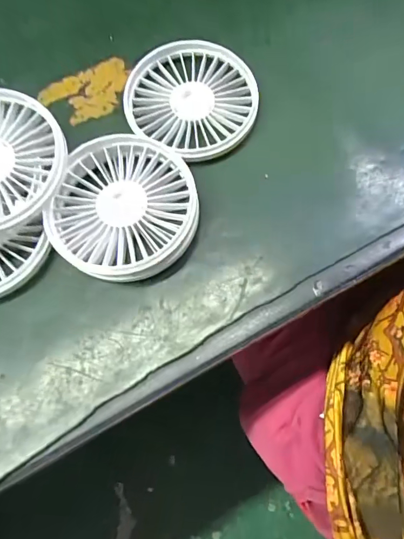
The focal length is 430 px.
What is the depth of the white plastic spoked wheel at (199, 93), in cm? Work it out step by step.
Opposite edges: (122, 101), (259, 101)
Real size ≈ 9.3 cm
Apparent size = 259 - 122 = 137 px
Distance = focal length · real size / apparent size = 430 · 9.3 / 137 = 29.2 cm
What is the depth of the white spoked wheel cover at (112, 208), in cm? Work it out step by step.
Opposite edges: (42, 211), (200, 211)
Real size ≈ 9.6 cm
Apparent size = 200 - 42 = 158 px
Distance = focal length · real size / apparent size = 430 · 9.6 / 158 = 26.1 cm
